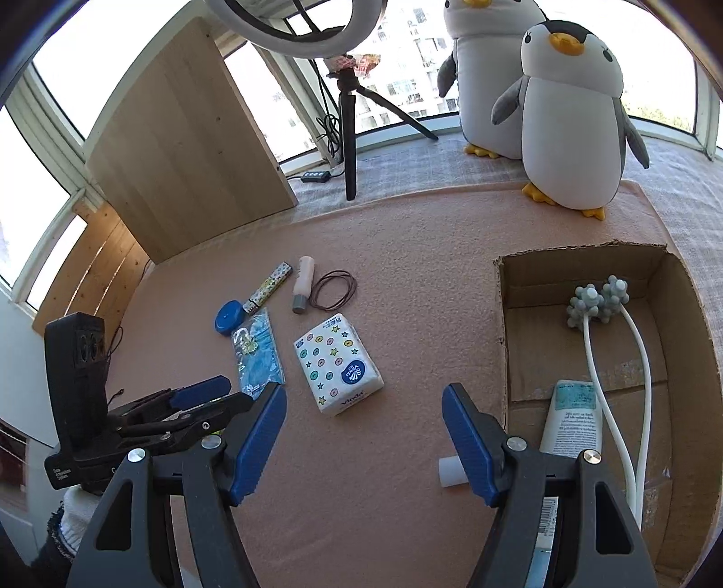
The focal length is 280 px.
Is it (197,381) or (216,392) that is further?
(197,381)

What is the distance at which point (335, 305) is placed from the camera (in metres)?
0.29

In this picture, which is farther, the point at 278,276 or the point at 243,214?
the point at 243,214

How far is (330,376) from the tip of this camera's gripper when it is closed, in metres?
0.09

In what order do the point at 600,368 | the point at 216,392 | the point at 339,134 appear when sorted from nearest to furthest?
the point at 600,368 < the point at 216,392 < the point at 339,134

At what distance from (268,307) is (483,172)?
13.29 inches

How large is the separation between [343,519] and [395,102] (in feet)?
1.91

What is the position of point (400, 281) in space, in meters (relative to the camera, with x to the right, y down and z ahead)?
(0.037, -0.032, 0.276)

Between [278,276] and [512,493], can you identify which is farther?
[278,276]

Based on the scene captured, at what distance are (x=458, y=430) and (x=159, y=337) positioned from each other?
21.47 inches

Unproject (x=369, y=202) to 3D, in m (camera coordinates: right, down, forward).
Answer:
(0.009, -0.152, 0.360)

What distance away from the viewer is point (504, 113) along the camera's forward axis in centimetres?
21.6

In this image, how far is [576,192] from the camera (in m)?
0.20

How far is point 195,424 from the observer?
137mm

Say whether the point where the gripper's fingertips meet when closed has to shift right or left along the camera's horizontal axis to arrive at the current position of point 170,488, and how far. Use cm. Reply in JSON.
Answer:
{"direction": "left", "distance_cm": 6.0}

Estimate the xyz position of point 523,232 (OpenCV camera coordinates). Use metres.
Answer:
(0.166, -0.084, 0.245)

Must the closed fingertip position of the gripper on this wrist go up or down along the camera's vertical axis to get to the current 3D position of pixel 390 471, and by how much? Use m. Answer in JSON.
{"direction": "down", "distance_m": 0.083}

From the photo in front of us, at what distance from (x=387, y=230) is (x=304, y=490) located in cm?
28.9

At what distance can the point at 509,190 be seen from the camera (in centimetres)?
28.1

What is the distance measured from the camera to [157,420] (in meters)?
0.17

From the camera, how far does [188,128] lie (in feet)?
1.10

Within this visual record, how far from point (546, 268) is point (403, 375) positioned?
0.466 ft

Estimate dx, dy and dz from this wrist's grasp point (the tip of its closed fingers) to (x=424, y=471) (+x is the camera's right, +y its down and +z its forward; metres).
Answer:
(0.045, 0.080, 0.049)

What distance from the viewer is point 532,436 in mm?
157

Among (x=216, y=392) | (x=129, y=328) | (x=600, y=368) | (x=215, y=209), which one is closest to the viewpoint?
(x=600, y=368)

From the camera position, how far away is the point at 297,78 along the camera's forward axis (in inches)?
12.99

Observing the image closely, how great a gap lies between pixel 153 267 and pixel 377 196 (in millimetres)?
723
